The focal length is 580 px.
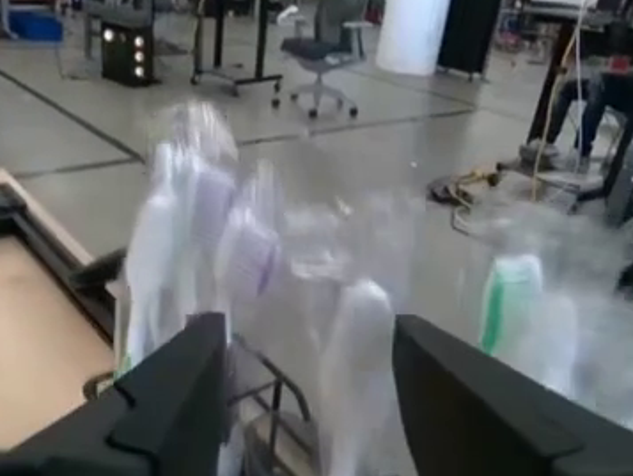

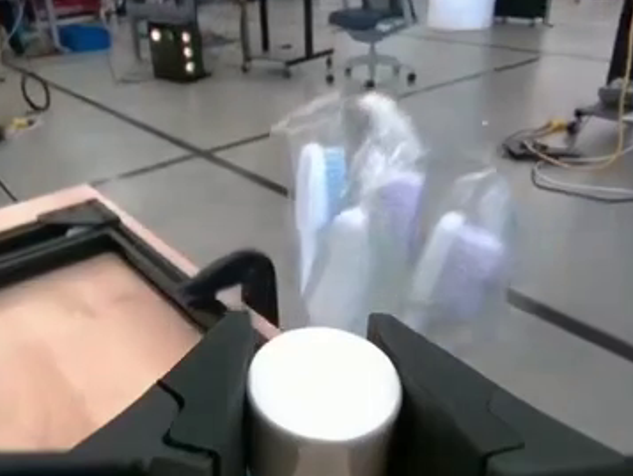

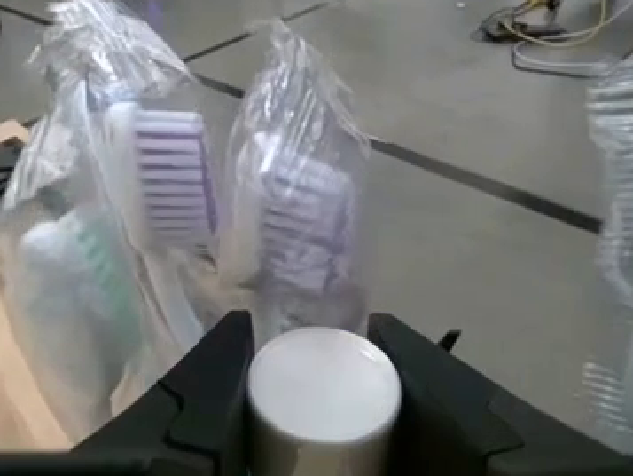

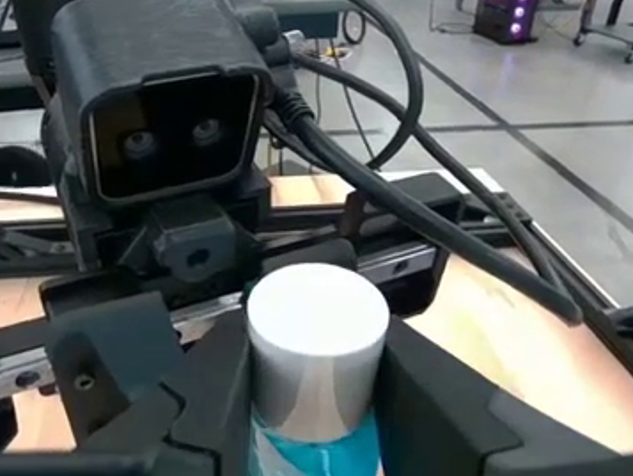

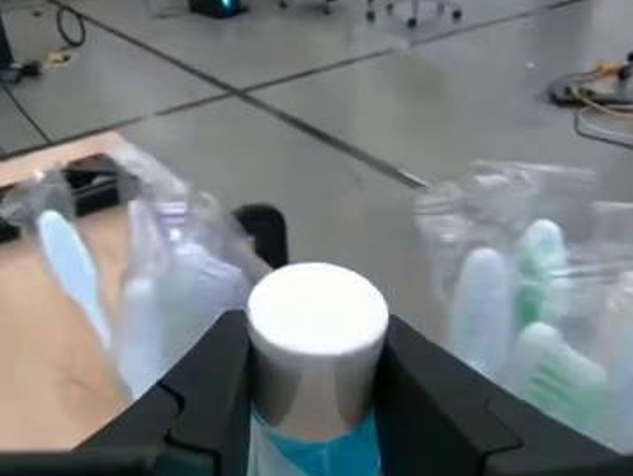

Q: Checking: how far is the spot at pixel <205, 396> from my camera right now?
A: 0.07 m
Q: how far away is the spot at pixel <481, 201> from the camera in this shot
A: 0.14 m
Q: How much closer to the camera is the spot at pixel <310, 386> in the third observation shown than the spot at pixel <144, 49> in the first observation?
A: 4.46 m
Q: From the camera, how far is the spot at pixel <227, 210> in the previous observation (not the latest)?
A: 0.17 m
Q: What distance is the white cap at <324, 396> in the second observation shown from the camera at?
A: 0.08 m
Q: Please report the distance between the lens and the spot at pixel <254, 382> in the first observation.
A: 0.23 m
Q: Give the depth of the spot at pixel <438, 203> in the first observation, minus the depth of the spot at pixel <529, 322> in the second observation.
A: 1.22 m
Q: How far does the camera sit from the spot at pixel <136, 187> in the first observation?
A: 2.80 m
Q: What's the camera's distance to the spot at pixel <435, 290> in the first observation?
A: 2.30 m
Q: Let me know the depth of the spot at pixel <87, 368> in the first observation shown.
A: 0.37 m
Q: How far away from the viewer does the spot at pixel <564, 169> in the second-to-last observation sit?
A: 2.82 m
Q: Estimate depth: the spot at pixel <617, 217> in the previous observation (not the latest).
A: 2.46 m
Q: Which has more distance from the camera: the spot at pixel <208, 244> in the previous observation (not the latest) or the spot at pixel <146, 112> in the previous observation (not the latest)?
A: the spot at pixel <208, 244> in the previous observation (not the latest)
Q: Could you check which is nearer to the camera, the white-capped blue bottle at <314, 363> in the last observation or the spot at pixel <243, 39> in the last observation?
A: the white-capped blue bottle at <314, 363> in the last observation
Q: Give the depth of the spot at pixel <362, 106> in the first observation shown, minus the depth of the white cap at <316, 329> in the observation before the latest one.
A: 4.83 m
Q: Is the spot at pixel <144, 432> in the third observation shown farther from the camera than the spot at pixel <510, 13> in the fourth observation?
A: no
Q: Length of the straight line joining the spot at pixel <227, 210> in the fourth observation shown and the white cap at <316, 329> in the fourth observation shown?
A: 0.08 m
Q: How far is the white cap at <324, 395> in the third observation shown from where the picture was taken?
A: 0.08 m
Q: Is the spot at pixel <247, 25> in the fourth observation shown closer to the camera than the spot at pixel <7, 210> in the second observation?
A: yes
